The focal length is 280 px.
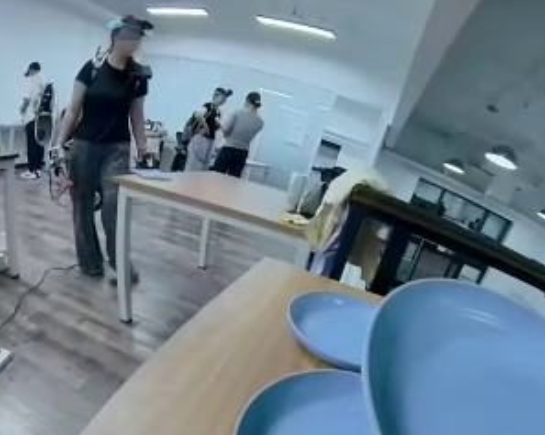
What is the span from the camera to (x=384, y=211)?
2.499 feet

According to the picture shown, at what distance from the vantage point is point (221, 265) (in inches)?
100.70

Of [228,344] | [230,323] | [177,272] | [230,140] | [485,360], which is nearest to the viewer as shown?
[485,360]

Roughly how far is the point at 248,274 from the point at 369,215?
1.250ft

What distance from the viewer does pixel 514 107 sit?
11.540ft

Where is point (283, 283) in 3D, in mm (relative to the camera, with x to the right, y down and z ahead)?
(21, 149, 647)

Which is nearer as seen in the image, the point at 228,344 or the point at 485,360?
the point at 485,360

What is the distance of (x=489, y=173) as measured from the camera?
5450mm

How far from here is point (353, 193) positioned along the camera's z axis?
0.80 m

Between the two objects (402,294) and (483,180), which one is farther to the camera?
(483,180)

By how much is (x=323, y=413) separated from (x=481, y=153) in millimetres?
6937

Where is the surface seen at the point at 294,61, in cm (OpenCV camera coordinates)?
(21.3, -276.4, 508.8)

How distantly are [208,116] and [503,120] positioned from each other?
15.792 feet

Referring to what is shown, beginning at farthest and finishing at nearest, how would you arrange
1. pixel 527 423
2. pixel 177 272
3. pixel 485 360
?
pixel 177 272 → pixel 485 360 → pixel 527 423

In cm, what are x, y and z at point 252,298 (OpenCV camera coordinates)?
(-4.4, 15.3, 55.2)

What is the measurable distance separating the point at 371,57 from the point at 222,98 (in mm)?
2531

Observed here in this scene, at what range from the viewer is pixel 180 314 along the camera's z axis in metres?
1.75

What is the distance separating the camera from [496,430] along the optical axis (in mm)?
85

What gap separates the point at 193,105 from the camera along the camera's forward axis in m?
5.45

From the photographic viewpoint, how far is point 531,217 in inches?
198.69

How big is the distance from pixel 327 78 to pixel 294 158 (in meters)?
1.53

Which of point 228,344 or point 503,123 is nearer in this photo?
point 228,344

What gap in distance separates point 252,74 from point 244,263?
396.4cm
